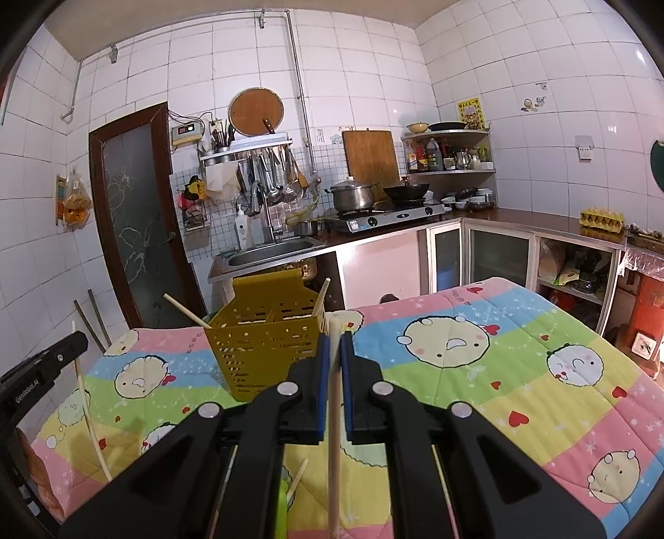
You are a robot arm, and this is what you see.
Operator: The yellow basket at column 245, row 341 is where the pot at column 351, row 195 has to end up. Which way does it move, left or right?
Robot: left
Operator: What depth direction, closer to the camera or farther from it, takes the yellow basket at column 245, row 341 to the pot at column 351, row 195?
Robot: farther
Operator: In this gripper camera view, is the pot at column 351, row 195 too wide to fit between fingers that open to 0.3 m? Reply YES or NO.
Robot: NO
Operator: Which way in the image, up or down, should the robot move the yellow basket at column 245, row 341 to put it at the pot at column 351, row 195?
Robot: up
